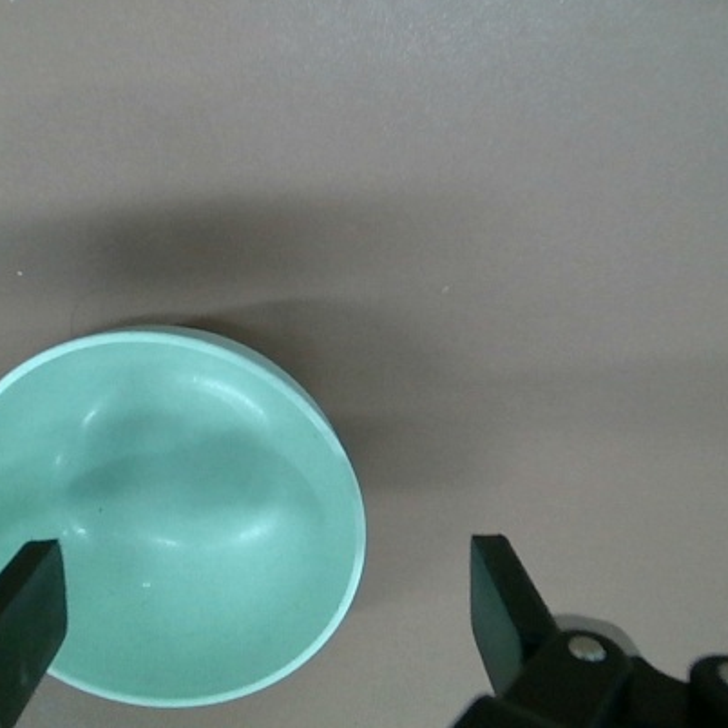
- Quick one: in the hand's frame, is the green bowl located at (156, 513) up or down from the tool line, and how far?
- Down: 36 mm
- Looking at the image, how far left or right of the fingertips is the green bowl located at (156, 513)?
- Left: 49 mm
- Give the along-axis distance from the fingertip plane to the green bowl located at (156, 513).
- 103 mm
